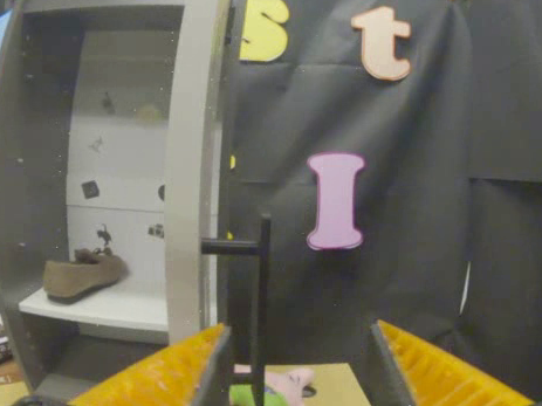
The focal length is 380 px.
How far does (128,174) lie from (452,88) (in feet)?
1.151

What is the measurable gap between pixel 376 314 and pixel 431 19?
15.91 inches

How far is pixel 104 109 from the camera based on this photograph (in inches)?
11.06

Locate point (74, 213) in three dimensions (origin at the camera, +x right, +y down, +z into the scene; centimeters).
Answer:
(-17.1, 1.3, 29.5)

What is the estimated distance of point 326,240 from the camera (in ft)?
1.343

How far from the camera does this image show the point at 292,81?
1.288ft

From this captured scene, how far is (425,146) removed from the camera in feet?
1.268

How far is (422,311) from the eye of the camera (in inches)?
16.00

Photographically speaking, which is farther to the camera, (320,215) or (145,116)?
(320,215)

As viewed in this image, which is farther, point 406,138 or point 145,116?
point 406,138

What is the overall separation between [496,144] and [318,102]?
19.9 cm

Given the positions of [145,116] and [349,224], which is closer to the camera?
[145,116]

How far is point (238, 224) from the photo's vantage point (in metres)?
0.412

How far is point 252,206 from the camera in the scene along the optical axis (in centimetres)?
41.3

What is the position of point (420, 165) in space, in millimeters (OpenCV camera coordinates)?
(164, -46, 390)

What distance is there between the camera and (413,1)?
361 mm

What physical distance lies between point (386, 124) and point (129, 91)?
0.266 m

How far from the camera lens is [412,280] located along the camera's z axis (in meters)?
0.404

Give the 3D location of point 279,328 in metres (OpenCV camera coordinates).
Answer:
(0.008, 0.172, 0.428)

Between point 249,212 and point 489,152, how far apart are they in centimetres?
27.1

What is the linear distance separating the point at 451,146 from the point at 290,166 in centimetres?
18.2
